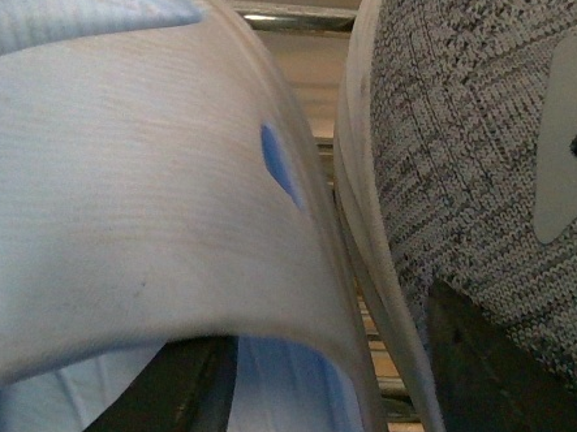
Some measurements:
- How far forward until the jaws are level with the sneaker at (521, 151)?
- Roughly 6 mm ahead of the tips.
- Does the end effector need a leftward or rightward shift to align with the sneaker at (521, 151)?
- It's right for the sneaker at (521, 151).
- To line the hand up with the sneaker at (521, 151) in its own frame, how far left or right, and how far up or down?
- It's 33 mm right and 28 mm up.
